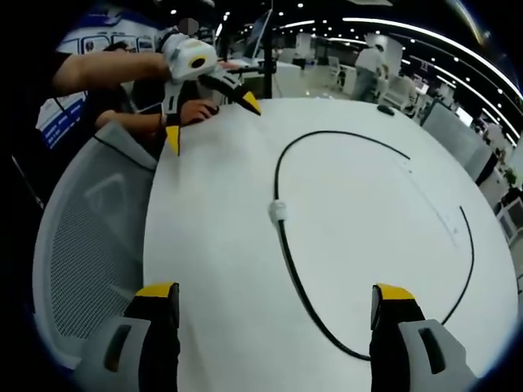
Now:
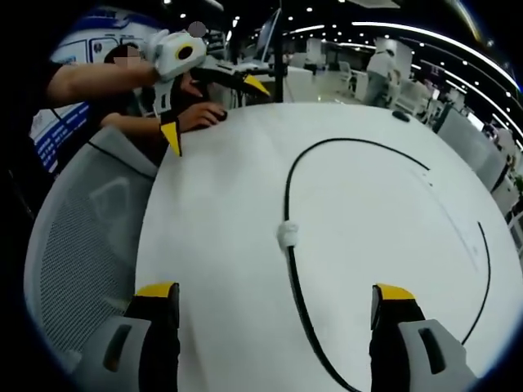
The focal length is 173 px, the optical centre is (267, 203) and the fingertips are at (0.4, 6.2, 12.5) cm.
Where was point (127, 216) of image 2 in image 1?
[131, 205]
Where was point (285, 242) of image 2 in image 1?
[276, 217]
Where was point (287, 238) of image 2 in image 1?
[278, 214]
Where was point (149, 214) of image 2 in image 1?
[151, 206]
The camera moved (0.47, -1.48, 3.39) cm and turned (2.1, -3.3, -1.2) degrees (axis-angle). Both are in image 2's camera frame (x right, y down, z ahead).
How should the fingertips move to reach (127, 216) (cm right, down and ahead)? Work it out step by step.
Match in image 1: (131, 205)
Lens distortion: too large to triangulate
Estimated depth ~ 22.3 cm
Right of the camera ~ -23.8 cm
Down from the camera ~ 2.2 cm
From the fingertips = (right, down, depth) - fingertips = (-23.8, 2.2, 22.3) - (0.4, 6.2, 12.5) = (-24.2, -4.0, 9.8) cm
Would closing now pinch that exact spot? no
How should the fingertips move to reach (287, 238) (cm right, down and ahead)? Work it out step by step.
Match in image 1: (278, 214)
Lens distortion: too large to triangulate
Estimated depth ~ 21.3 cm
Right of the camera ~ 2.6 cm
Down from the camera ~ 4.5 cm
From the fingertips = (right, down, depth) - fingertips = (2.6, 4.5, 21.3) - (0.4, 6.2, 12.5) = (2.2, -1.7, 8.8) cm
Would closing now pinch that exact spot? no
